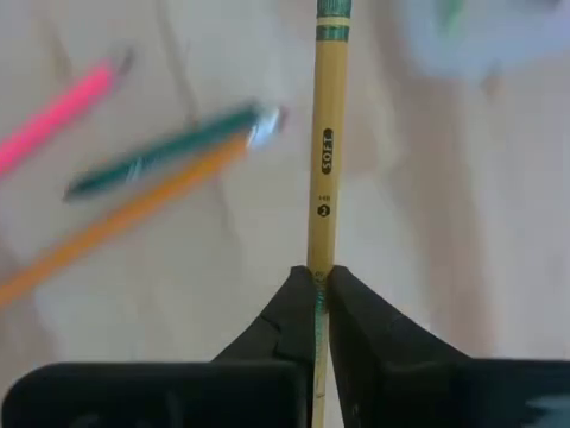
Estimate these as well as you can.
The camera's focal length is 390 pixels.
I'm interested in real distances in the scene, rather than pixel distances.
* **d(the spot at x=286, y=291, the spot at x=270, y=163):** 0.100 meters
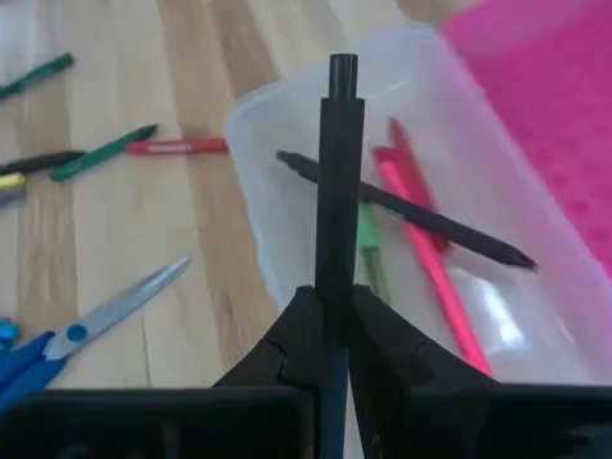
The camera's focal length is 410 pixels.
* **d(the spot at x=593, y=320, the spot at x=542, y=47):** 0.169 meters
